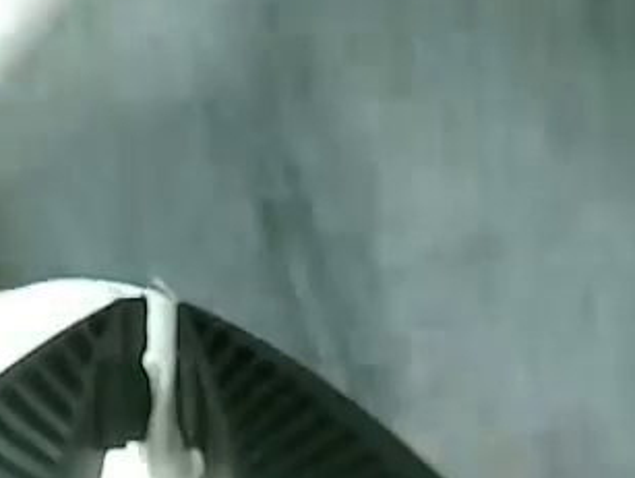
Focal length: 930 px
<question>depth of the surface at [344, 25]
(in millimeters) No need to be exact. Digits only.</question>
<answer>202</answer>
<question>Checking: how far is the surface at [553, 416] from my camera right now? (in millimeters) No need to be exact. Digits only.</question>
<answer>216</answer>
<question>Between the surface at [553, 416] and the surface at [259, 323], what's the distance? (in millimeters) No need to be exact. Digits only.</question>
<answer>67</answer>
<question>What's the range from the camera to the surface at [100, 65]? (in millimeters) No need to be exact. Digits only.</question>
<answer>211</answer>
<question>The surface at [501, 245] is how far from the camera? (in millimeters) No need to be exact. Digits only.</question>
<answer>209</answer>
<question>Work out how far the surface at [259, 323] is from the camera's viewpoint. (in millimeters) No need to be exact. Digits only.</question>
<answer>221</answer>
<question>Need depth of the surface at [319, 1] from the camera. (in millimeters) No need to be exact. Digits only.</question>
<answer>201</answer>
<question>what's the real distance the surface at [344, 25] to the surface at [501, 245]
(in millimeters) No need to be exact. Digits only.</question>
<answer>59</answer>
